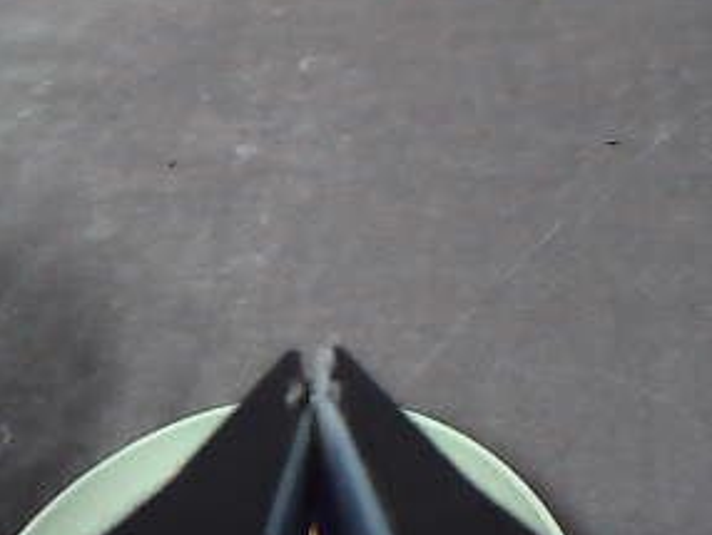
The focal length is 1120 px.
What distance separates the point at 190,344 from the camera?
19.16 inches

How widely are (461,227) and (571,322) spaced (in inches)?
3.04

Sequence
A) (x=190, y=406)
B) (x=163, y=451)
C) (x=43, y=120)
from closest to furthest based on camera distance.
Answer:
1. (x=163, y=451)
2. (x=190, y=406)
3. (x=43, y=120)

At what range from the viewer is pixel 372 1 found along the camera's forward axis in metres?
0.689

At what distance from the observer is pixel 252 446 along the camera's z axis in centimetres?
10.4

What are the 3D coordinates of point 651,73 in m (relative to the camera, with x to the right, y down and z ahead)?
(0.152, -0.101, 0.579)

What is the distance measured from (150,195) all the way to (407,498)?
49.6 cm

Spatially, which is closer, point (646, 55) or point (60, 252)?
point (60, 252)

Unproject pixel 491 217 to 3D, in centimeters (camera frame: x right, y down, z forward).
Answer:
(6.2, -2.3, 51.6)

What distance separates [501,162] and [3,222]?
25.7cm

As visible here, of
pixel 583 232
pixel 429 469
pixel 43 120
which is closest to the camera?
pixel 429 469

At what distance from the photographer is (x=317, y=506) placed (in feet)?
0.393

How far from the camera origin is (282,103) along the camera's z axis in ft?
2.024

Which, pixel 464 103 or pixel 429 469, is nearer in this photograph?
pixel 429 469

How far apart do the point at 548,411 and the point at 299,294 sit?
126 millimetres

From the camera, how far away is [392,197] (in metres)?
0.539

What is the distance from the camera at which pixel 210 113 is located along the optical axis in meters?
0.623

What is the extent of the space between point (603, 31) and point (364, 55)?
0.134 m

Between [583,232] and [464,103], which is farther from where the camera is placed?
[464,103]

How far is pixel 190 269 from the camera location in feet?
1.720

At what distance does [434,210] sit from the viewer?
52.6 cm

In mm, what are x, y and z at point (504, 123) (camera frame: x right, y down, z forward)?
(76, -74, 570)
